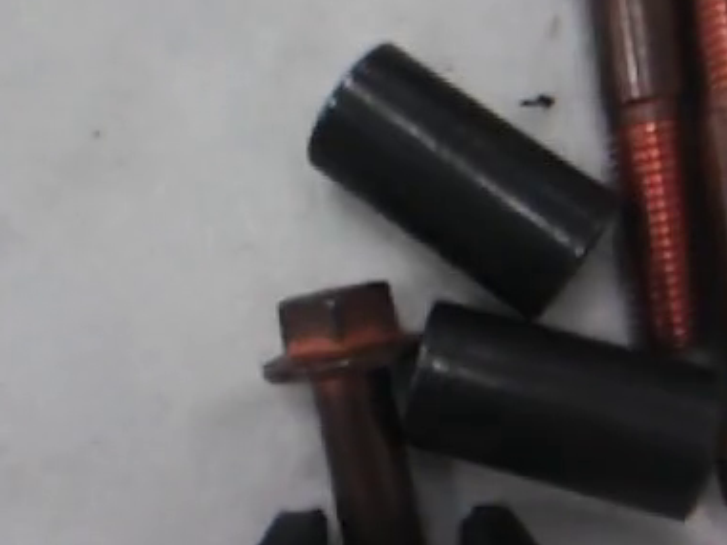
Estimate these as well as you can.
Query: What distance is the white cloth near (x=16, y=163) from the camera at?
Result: 5.1 inches
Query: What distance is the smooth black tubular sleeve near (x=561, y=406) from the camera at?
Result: 4.2 inches
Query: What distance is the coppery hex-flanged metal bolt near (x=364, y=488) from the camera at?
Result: 4.4 inches
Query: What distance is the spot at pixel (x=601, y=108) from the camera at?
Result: 4.7 inches
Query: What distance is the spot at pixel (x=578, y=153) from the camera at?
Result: 4.8 inches
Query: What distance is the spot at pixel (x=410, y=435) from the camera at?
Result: 4.4 inches
